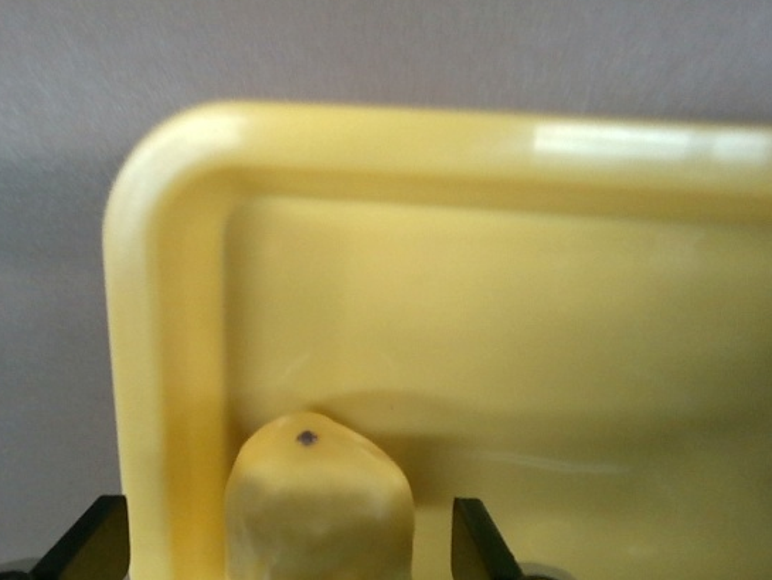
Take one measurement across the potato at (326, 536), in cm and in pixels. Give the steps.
Actual size ≈ 5.3 cm
Edge pixels: (225, 535), (412, 537)
Size in the image = √((412 − 225)² + (537 − 535)²) = 187 px
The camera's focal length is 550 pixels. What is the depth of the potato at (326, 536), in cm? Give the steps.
Depth = focal length × actual size ÷ size in the image = 550 × 5.3 ÷ 187 = 15.6 cm
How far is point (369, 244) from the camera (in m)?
0.164
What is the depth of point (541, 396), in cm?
17.3
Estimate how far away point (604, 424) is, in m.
0.174
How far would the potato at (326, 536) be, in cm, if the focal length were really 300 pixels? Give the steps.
Depth = focal length × actual size ÷ size in the image = 300 × 5.3 ÷ 187 = 8.5 cm
